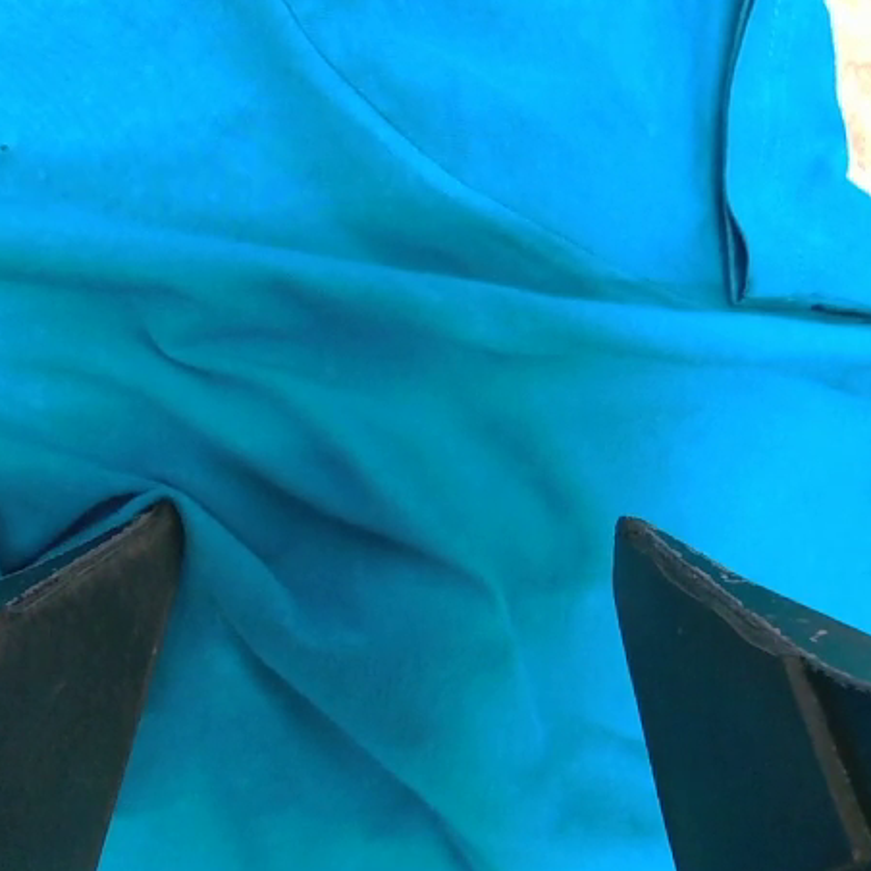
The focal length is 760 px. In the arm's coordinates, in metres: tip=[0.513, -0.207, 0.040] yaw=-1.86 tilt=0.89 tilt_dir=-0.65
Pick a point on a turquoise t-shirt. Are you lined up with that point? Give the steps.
Turquoise t-shirt: pixel (428, 276)
Spot straight below the gripper: (372, 519)
Gap right in the picture: about 0.012 m
Gap up in the picture: about 0.052 m
Picture right, in the arm's axes = (cos(yaw), sin(yaw)) = (cos(-1.86), sin(-1.86)) = (-0.285, -0.958)
Picture up, in the arm's axes = (-sin(yaw), cos(yaw)) = (0.958, -0.285)
Move = gap right * picture right + gap up * picture up = 0.012 * (-0.285, -0.958) + 0.052 * (0.958, -0.285) = (0.046, -0.026) m
Target = tip + move = (0.513, -0.207) + (0.046, -0.026) = (0.559, -0.233) m
Distance to move = sqrt(0.046^2 + (-0.026)^2) = 0.053 m
Lined up (within 0.02 m)? 0.053 >= 0.02, so no
